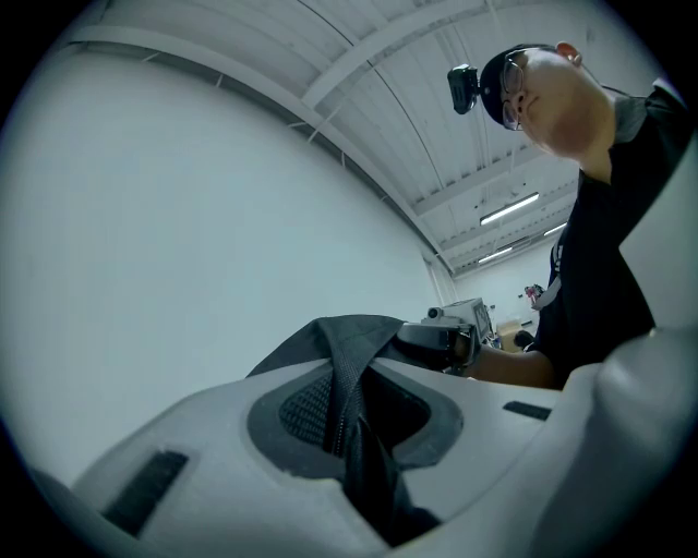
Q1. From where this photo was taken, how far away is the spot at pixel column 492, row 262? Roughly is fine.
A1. 377 centimetres

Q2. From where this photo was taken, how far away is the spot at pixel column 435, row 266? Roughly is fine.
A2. 330 centimetres

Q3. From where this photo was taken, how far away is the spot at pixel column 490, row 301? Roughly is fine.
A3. 375 centimetres

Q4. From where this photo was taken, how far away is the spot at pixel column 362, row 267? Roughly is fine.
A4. 85 centimetres

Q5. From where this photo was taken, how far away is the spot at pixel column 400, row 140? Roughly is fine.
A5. 117 centimetres

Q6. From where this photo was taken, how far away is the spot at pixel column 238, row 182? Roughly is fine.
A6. 45 centimetres

